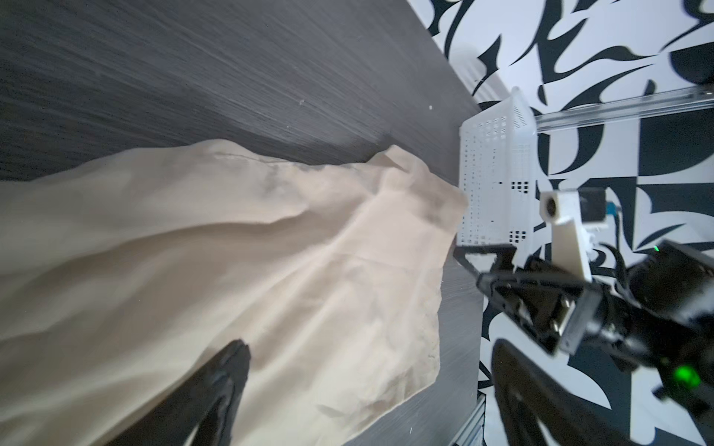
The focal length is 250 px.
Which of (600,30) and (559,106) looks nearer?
(600,30)

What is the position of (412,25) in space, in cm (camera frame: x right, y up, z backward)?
(7.2, 26.5, -37.6)

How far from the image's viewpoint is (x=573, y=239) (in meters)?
0.240

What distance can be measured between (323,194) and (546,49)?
1.748 ft

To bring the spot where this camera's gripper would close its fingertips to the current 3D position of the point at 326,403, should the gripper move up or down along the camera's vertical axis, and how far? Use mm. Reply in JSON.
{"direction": "down", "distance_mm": 116}

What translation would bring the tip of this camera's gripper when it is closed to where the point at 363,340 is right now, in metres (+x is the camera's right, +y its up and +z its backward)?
(0.001, -0.083, -0.188)

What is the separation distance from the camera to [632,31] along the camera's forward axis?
417 millimetres

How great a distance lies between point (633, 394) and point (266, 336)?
76.3cm

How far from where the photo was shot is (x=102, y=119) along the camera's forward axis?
0.138m

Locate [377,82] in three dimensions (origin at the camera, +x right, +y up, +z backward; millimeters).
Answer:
(17, 156, -317)

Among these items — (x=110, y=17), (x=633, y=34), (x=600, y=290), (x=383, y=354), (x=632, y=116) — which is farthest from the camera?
(x=632, y=116)

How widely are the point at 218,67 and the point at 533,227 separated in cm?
78.6

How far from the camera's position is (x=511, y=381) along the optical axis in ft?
0.266

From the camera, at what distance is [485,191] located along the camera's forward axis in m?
0.460

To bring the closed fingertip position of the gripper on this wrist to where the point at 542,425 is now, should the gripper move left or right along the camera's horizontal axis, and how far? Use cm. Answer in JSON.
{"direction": "right", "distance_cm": 5.0}

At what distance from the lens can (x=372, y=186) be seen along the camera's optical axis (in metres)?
0.277

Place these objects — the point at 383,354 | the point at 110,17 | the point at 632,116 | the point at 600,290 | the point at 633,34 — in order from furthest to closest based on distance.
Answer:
the point at 632,116 → the point at 633,34 → the point at 383,354 → the point at 600,290 → the point at 110,17

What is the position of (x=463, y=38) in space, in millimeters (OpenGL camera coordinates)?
(184, 304, -462)

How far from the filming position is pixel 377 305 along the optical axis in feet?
1.015

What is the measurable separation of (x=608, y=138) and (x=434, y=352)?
2.140 feet

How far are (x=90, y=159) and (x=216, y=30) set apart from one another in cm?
11.3

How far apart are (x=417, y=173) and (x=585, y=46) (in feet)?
1.384

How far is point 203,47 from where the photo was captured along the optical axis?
173 millimetres

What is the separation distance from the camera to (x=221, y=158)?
164mm

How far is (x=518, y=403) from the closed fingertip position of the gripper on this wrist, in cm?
5.2

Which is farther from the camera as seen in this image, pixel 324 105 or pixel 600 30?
pixel 600 30
